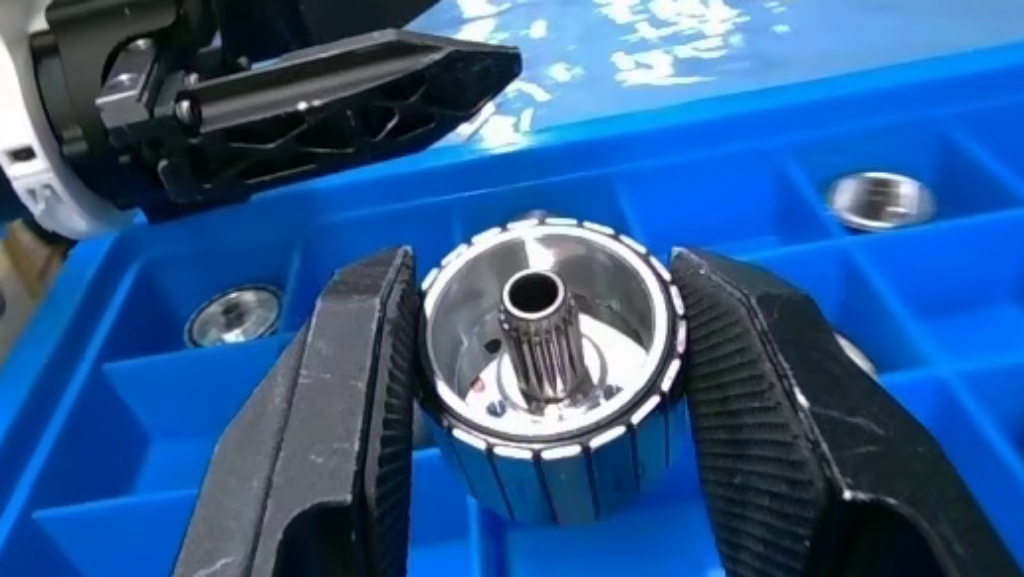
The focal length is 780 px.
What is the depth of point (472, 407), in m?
0.090
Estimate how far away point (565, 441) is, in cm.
8.4
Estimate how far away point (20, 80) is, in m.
0.163
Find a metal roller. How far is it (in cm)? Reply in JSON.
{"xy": [549, 359], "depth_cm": 8.9}
